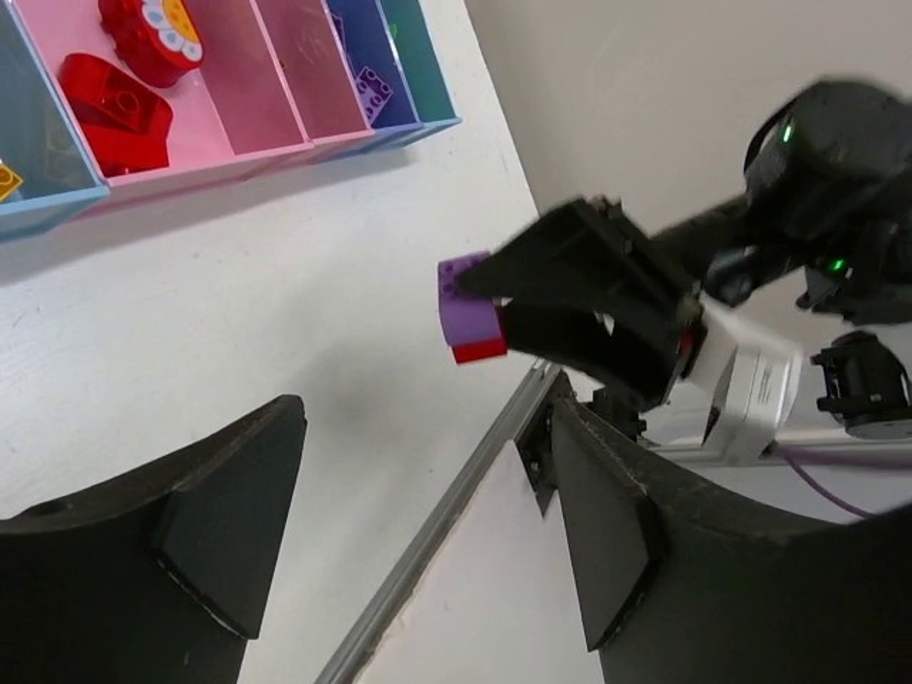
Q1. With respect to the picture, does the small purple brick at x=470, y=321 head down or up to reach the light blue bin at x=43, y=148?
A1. up

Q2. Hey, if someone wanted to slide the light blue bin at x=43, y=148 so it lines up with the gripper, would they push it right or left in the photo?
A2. right

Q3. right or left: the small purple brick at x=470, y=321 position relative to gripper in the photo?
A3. right

